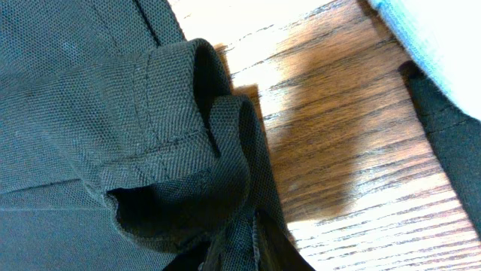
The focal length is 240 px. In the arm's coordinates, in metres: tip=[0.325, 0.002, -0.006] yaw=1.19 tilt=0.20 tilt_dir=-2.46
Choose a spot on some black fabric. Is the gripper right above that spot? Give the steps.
Black fabric: pixel (452, 128)
Where the gripper would land: (237, 224)
Offset right in the picture ≈ 0.064 m
Offset up in the picture ≈ 0.043 m
Picture right, in the arm's axes = (cos(yaw), sin(yaw)) = (cos(1.19), sin(1.19)) = (0.372, 0.928)
Picture up, in the arm's axes = (-sin(yaw), cos(yaw)) = (-0.928, 0.372)
Move = offset right · picture right + offset up · picture up = 0.064 · (0.372, 0.928) + 0.043 · (-0.928, 0.372) = (-0.016, 0.075) m
Target = tip + move = (0.325, 0.002) + (-0.016, 0.075) = (0.309, 0.077) m
Distance to move = √((-0.016)² + 0.075²) = 0.077 m
Lined up (within 0.02 m)? 0.077 ≥ 0.02, so no
